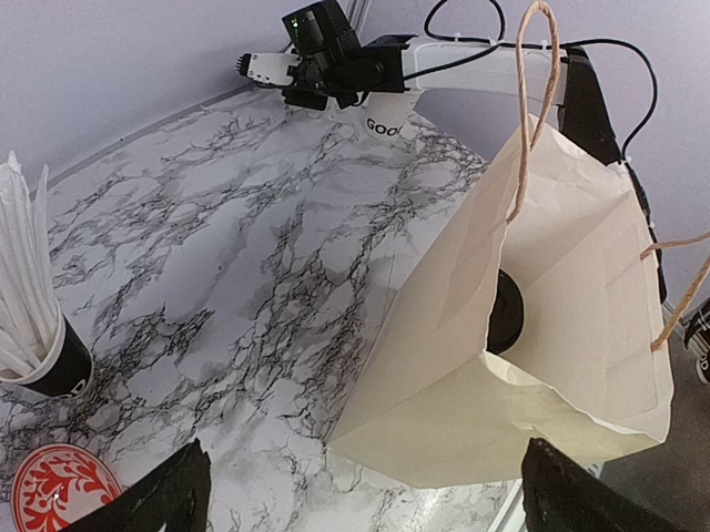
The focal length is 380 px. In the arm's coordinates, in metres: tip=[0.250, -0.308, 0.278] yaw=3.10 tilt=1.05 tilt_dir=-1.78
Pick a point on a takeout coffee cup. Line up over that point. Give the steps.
Takeout coffee cup: at (62, 376)
Going straight down, the gripper lands at: (287, 485)
Offset right in the image ~ -0.209 m
Offset up in the image ~ 0.055 m
Image right, in the arm's axes = (cos(yaw), sin(yaw)) = (cos(3.10), sin(3.10)) = (-0.999, 0.042)
Image up, in the arm's axes = (-sin(yaw), cos(yaw)) = (-0.042, -0.999)
Move = offset right * image right + offset up * image up = -0.209 * (-0.999, 0.042) + 0.055 * (-0.042, -0.999) = (0.206, -0.064) m
Target = tip + move = (0.250, -0.308) + (0.206, -0.064) = (0.456, -0.372) m
Distance to move = sqrt(0.206**2 + (-0.064)**2) = 0.216 m
Lined up already (within 0.02 m)? 0.216 >= 0.02, so no
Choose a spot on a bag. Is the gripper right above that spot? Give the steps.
Bag: at (442, 412)
Going straight down, the gripper lands at: (287, 485)
Offset right in the image ~ 0.052 m
Offset up in the image ~ 0.029 m
Image right, in the arm's axes = (cos(yaw), sin(yaw)) = (cos(3.10), sin(3.10)) = (-0.999, 0.042)
Image up, in the arm's axes = (-sin(yaw), cos(yaw)) = (-0.042, -0.999)
Move = offset right * image right + offset up * image up = 0.052 * (-0.999, 0.042) + 0.029 * (-0.042, -0.999) = (-0.053, -0.027) m
Target = tip + move = (0.250, -0.308) + (-0.053, -0.027) = (0.197, -0.335) m
Distance to move = sqrt((-0.053)**2 + (-0.027)**2) = 0.059 m
Lined up (within 0.02 m)? 0.059 >= 0.02, so no
